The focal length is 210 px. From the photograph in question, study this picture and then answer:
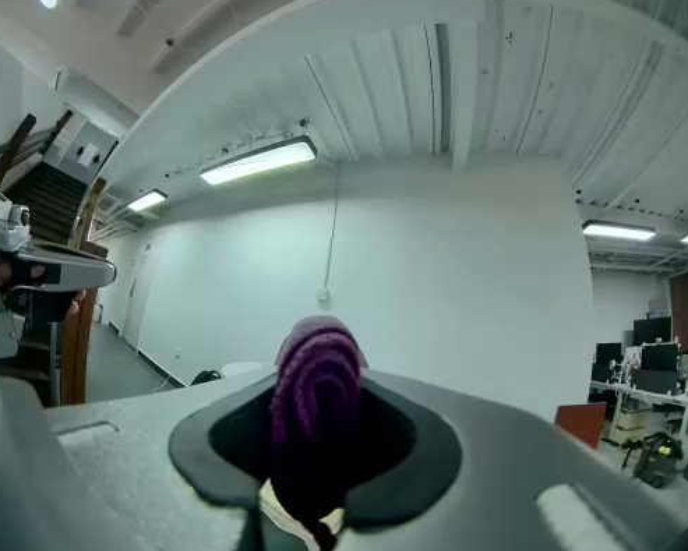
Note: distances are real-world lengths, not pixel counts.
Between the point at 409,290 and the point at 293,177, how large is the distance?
1.569 m

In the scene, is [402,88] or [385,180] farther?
[385,180]

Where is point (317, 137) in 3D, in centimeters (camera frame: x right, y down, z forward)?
(-20.0, -116.9, 155.0)

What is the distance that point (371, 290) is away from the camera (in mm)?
1475

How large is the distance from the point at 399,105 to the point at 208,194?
2602 millimetres

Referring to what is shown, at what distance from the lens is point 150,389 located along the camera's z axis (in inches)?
59.52

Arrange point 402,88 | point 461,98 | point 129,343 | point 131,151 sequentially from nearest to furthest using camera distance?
point 461,98 < point 402,88 < point 131,151 < point 129,343

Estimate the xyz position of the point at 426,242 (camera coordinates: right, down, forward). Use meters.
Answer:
(0.584, -0.230, 1.440)

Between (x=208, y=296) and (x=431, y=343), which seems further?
(x=208, y=296)

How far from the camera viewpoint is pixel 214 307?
1878 mm

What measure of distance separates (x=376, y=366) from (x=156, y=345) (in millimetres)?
2738

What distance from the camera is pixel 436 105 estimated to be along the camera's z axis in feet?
3.797

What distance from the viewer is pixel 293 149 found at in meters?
1.250

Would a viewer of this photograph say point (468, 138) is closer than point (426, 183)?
Yes

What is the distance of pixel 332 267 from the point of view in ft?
5.274

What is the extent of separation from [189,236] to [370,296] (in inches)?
98.51

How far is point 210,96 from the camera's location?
107.0cm

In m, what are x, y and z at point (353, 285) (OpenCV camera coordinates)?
(0.072, 0.071, 1.524)

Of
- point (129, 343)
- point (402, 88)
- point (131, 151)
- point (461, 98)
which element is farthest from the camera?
point (129, 343)

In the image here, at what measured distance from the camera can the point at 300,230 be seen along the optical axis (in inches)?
70.23

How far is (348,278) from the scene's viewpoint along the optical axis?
1551 millimetres

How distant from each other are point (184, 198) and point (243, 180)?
133.3 centimetres

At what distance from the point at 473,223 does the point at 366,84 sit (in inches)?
47.18
